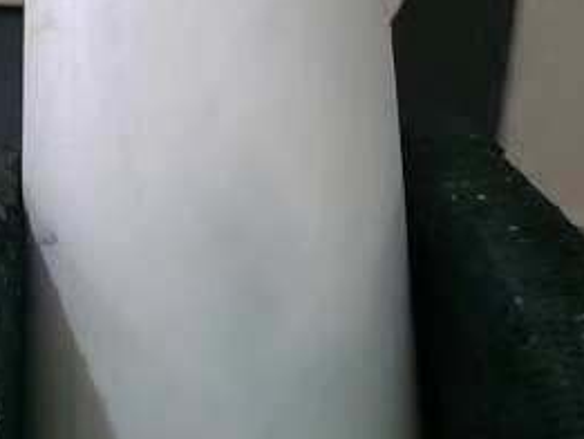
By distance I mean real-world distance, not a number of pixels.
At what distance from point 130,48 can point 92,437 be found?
0.105 ft

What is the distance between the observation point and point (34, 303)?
79 millimetres

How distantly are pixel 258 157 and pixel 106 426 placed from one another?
0.081ft

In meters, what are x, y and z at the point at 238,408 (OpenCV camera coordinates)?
(-0.004, 0.014, 0.072)

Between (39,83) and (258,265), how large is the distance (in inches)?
1.06

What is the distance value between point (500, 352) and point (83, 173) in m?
0.035

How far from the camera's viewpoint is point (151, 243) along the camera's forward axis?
73 millimetres

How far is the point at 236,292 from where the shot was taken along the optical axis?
0.073m

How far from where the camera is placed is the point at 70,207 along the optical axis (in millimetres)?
77

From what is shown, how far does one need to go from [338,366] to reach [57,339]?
23mm

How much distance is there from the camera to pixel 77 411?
7.5cm

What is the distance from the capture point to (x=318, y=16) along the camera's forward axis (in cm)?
7.8

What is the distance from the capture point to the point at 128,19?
0.248 feet

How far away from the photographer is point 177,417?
0.072 meters

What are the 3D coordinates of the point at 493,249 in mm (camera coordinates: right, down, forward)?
(15, 2, 73)

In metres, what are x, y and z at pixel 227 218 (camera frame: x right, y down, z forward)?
(-0.005, 0.000, 0.073)

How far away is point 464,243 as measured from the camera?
0.076 metres

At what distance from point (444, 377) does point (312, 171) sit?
20mm
